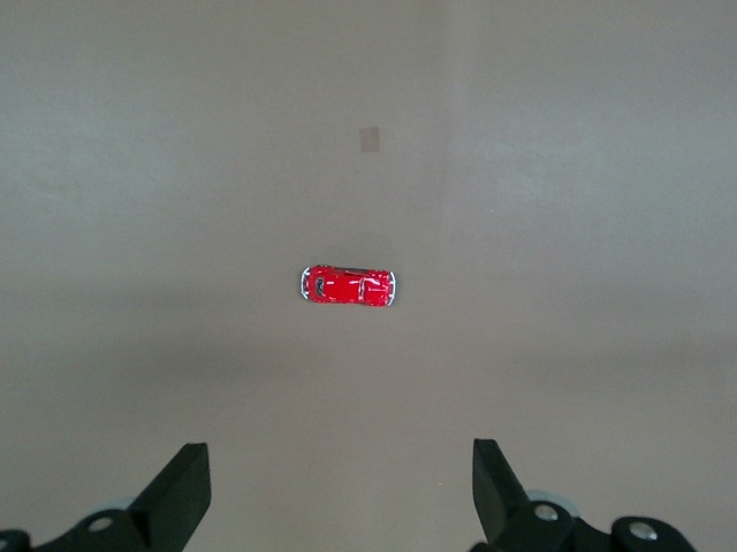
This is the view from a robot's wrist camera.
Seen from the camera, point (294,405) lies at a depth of 59.4 centimeters.
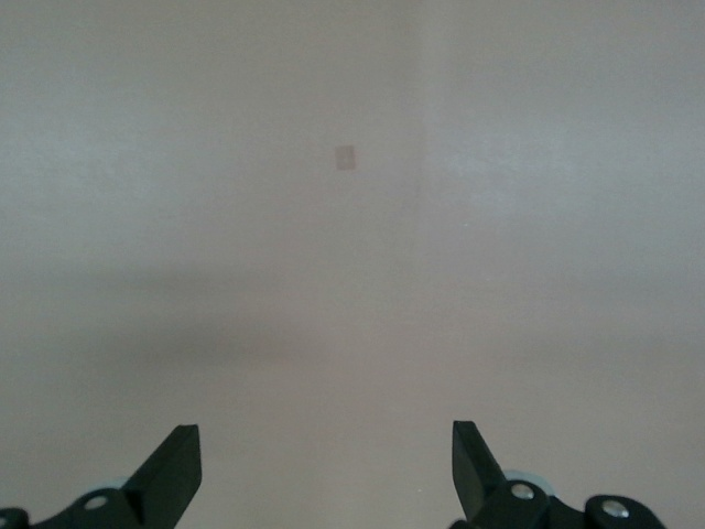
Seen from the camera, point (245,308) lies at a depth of 56.2 centimeters.
